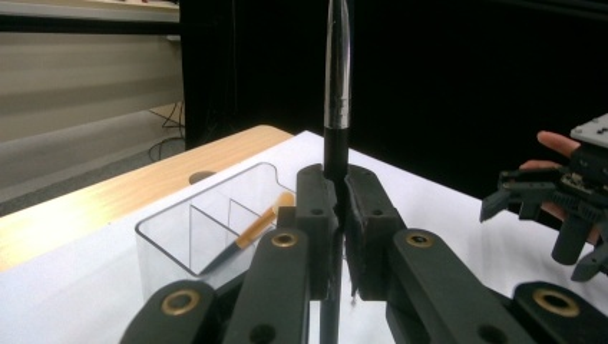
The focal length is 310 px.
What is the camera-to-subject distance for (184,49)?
1223 millimetres

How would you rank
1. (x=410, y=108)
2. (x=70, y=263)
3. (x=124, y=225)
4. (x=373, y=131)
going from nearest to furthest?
(x=70, y=263), (x=124, y=225), (x=410, y=108), (x=373, y=131)

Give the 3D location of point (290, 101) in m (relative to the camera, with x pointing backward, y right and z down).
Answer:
(-1.329, -0.061, -0.303)

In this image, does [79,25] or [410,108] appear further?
[410,108]

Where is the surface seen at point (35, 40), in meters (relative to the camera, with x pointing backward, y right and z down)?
(-1.085, -0.945, -0.460)

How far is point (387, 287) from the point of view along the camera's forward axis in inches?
3.04

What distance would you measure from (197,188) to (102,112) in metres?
1.318

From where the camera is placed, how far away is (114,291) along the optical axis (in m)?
0.253

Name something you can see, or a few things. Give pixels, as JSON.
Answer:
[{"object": "orange handle", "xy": [254, 231]}]

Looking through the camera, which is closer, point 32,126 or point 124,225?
point 124,225

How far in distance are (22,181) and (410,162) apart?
5.277ft

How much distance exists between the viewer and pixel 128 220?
32.4cm

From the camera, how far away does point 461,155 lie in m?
1.028

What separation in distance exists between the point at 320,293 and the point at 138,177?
0.420 meters

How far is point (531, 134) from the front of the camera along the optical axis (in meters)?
0.904

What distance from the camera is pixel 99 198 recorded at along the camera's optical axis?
14.78 inches

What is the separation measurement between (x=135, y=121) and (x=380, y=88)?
60.21 inches

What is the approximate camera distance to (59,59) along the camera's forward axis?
117.1 centimetres
